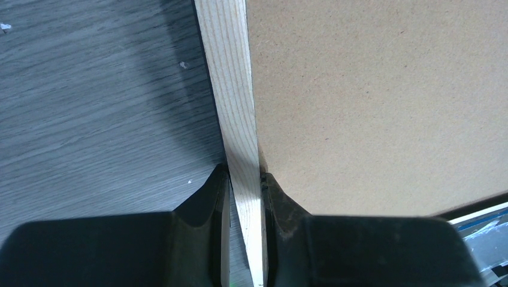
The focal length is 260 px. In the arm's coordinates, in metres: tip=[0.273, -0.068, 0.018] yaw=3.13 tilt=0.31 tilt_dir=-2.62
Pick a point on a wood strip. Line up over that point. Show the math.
Wood strip: pixel (221, 14)
Going straight down, the gripper lands at: (248, 175)
Offset right in the picture ≈ -0.008 m
Offset up in the picture ≈ 0.085 m
Picture right, in the arm's axes = (cos(yaw), sin(yaw)) = (cos(3.13), sin(3.13)) = (-1.000, 0.012)
Picture up, in the arm's axes = (-sin(yaw), cos(yaw)) = (-0.012, -1.000)
Move = offset right × picture right + offset up × picture up = -0.008 × (-1.000, 0.012) + 0.085 × (-0.012, -1.000) = (0.007, -0.085) m
Target = tip + move = (0.273, -0.068) + (0.007, -0.085) = (0.280, -0.153) m
Length of the move = √(0.007² + (-0.085)²) = 0.085 m
Lined up already (within 0.02 m)? 0.085 ≥ 0.02, so no
